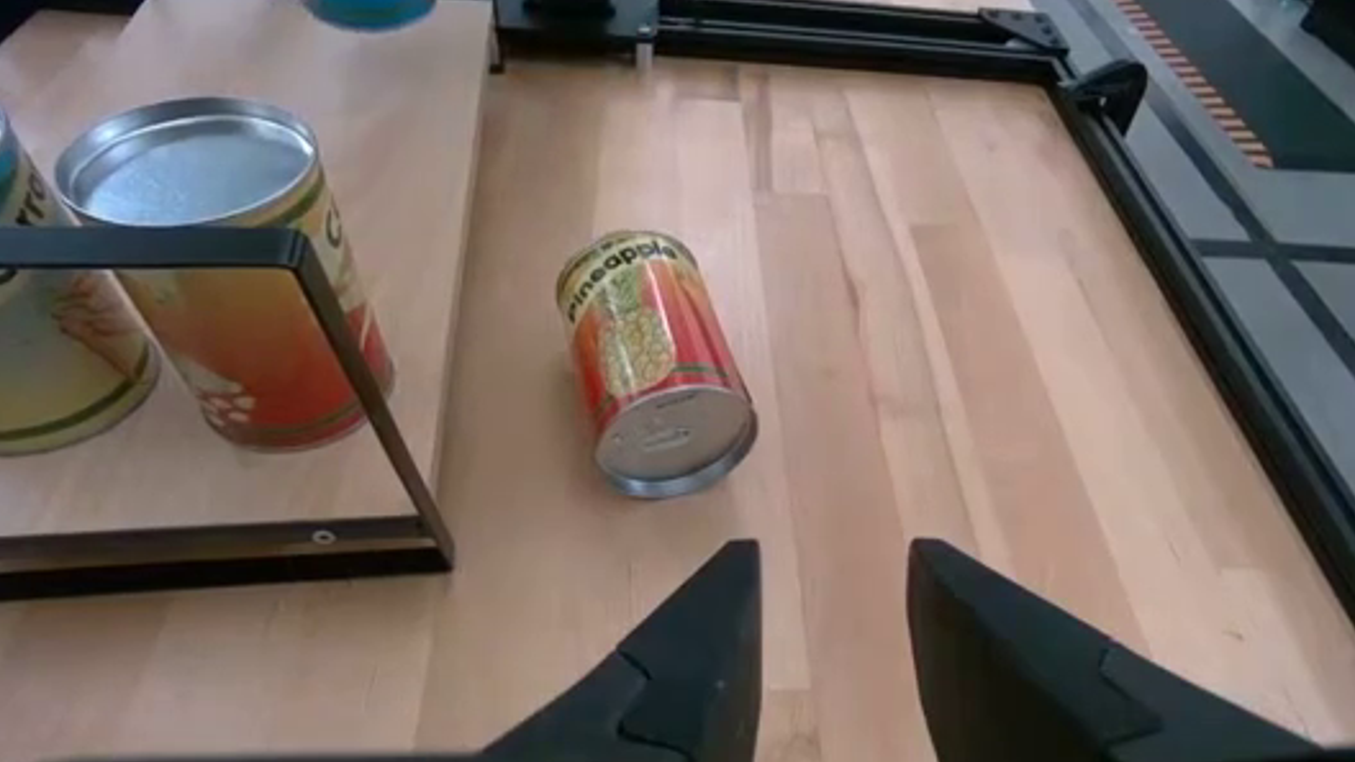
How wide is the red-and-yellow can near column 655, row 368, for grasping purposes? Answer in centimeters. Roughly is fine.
~6 centimeters.
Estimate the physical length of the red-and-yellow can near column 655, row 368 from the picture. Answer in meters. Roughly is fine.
~0.12 meters.
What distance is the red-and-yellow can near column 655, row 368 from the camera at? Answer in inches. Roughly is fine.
~12 inches.
